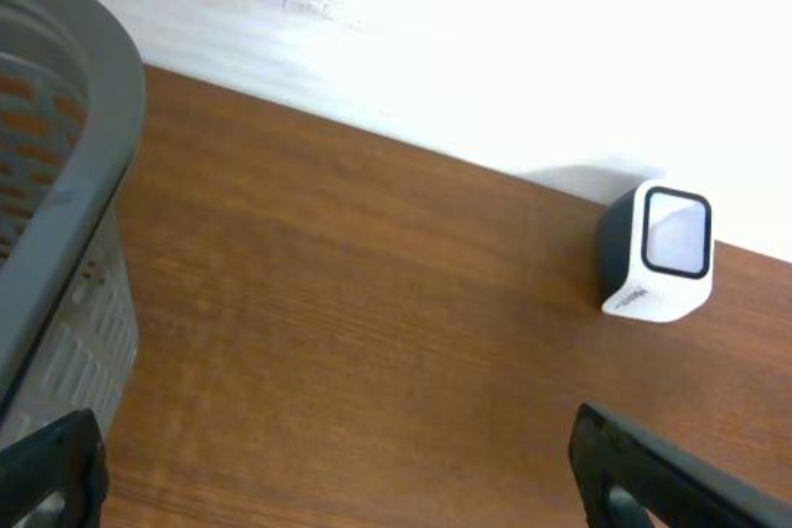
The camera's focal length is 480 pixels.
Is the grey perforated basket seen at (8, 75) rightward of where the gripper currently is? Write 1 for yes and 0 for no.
0
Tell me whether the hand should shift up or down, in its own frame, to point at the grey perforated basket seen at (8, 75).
up
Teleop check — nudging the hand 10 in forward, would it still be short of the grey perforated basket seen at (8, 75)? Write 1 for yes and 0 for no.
0
